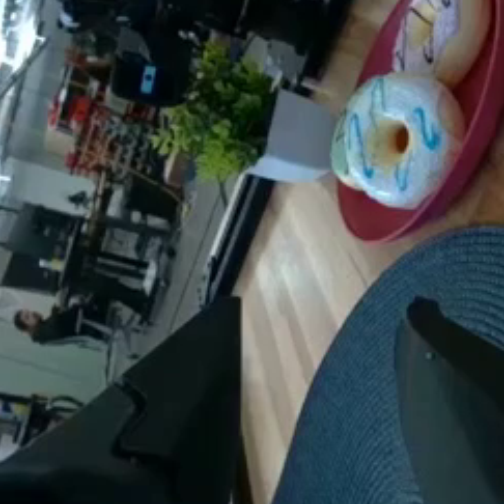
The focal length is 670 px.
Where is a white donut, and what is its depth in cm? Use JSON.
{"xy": [403, 121], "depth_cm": 39.2}
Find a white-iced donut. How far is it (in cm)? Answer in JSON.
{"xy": [451, 11], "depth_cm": 38.7}
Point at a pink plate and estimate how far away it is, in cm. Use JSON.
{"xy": [380, 222], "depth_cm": 45.0}
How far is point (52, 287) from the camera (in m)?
4.51
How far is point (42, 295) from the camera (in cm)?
448.4
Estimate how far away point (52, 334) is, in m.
4.47
